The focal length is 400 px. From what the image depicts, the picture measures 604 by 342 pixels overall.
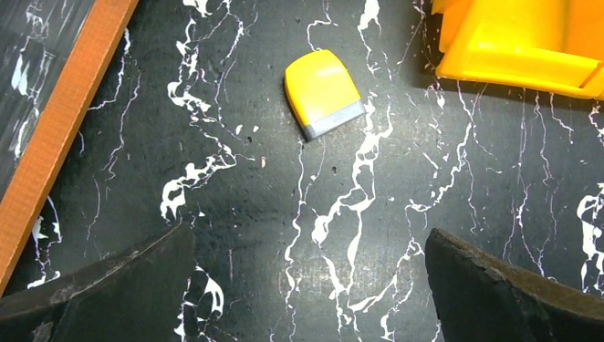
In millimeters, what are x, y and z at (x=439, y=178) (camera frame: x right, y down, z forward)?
(104, 6, 295)

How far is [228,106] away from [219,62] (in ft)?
0.101

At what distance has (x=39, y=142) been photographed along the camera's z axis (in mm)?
244

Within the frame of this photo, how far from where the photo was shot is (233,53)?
0.280 m

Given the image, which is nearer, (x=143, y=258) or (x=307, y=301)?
(x=143, y=258)

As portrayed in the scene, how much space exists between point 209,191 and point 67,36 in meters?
0.138

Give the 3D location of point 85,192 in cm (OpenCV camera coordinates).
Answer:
(-14.7, 1.5, 27.0)

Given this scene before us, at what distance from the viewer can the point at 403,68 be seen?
0.959 ft

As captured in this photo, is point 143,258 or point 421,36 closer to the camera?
point 143,258

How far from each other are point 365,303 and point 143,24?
0.828ft

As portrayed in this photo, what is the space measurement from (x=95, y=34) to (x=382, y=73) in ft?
0.629

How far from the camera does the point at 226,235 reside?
0.279 meters

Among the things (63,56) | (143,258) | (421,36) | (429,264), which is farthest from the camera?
(421,36)

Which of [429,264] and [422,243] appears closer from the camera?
[429,264]

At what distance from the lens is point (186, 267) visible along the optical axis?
14.4 centimetres

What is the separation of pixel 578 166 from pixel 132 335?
1.112ft

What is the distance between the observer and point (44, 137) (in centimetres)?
24.5

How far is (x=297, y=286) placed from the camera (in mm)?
284

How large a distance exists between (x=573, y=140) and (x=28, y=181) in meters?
0.390

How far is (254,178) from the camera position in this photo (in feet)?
0.923

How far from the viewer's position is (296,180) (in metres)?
0.284

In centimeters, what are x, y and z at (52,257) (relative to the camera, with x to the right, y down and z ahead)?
(-17.0, 5.9, 26.8)

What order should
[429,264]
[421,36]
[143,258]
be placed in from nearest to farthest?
1. [143,258]
2. [429,264]
3. [421,36]
